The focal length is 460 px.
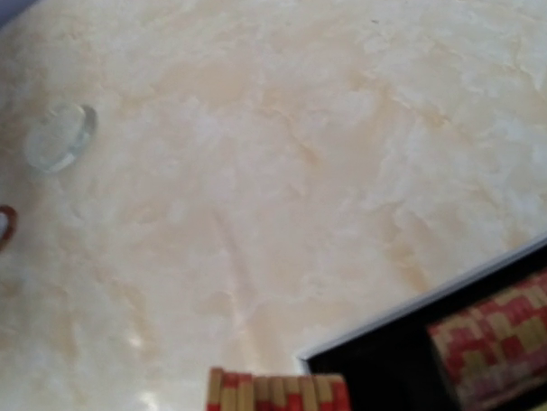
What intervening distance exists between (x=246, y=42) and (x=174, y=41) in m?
0.069

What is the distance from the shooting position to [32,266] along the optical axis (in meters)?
0.291

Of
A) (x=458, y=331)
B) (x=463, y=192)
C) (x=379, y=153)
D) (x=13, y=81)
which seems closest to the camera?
(x=458, y=331)

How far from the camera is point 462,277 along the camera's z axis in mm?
202

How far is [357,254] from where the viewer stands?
223mm

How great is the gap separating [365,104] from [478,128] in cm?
6.7

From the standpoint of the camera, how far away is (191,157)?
28.8 cm

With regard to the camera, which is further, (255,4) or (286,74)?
(255,4)

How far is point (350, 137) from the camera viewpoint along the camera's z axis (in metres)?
0.257

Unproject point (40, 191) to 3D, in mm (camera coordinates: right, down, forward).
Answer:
(-175, -10, 323)

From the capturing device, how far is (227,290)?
0.237m

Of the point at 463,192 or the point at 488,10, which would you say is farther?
the point at 488,10

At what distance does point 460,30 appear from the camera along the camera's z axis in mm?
269

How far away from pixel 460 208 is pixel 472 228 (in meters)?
0.012

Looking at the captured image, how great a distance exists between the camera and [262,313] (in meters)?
0.224

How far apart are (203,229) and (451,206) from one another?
13.5 centimetres

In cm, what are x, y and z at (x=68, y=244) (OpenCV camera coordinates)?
(-13.6, 2.6, 28.9)

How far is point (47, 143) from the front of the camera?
341 millimetres

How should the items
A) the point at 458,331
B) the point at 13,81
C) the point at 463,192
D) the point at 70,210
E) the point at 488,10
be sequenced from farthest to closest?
the point at 13,81
the point at 70,210
the point at 488,10
the point at 463,192
the point at 458,331

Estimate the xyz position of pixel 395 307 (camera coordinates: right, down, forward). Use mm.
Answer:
(56, 47, 205)

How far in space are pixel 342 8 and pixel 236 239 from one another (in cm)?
18.4

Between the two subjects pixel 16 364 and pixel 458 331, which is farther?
pixel 16 364

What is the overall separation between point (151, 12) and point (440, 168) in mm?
298
